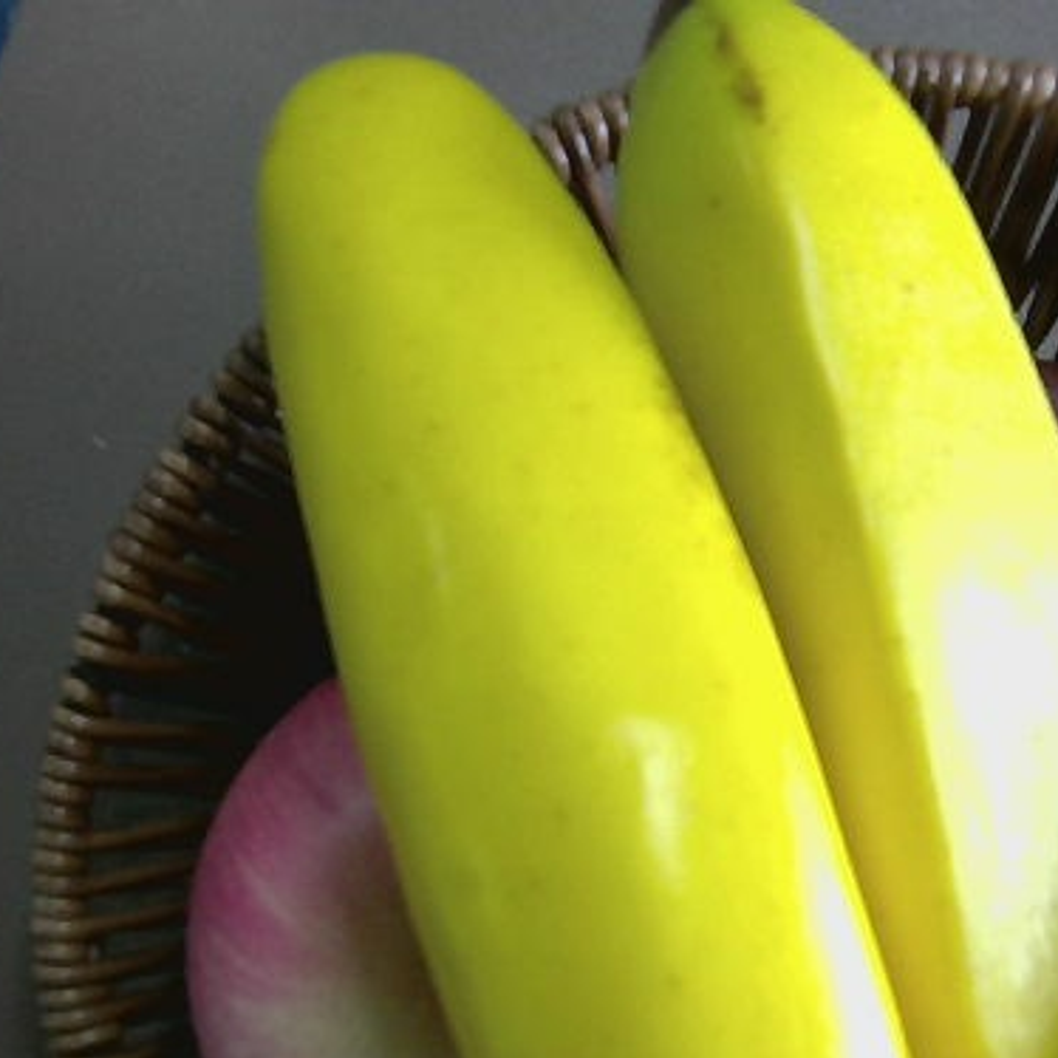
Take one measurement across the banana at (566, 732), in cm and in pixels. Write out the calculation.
True size ~ 3.8 cm
Edge pixels: (378, 791), (783, 664)
Size in the image = sqrt((783 - 378)**2 + (791 - 664)**2) = 424 px
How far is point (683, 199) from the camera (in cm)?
12.3
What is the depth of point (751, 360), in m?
0.117
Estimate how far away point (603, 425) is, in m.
0.115
